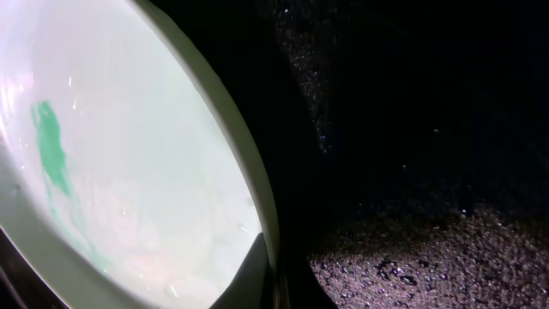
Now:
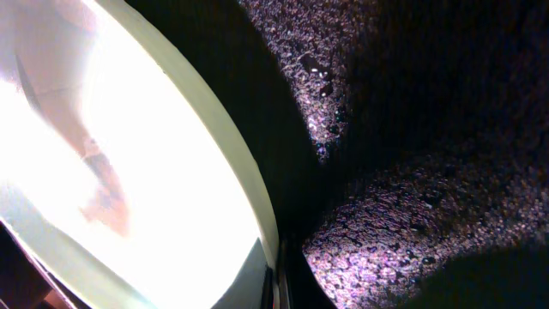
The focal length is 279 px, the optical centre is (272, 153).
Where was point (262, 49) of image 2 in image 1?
moved
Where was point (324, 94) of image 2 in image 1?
moved
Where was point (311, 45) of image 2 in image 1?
moved
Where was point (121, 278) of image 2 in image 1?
out of view
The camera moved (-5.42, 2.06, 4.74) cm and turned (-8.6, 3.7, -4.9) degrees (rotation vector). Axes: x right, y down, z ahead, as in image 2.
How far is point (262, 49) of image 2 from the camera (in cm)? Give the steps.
In image 1: it moved, so can't triangulate
Depth ≈ 7.1 cm
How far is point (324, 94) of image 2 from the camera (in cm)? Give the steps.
In image 1: it moved, so can't triangulate
Depth ≈ 7.0 cm
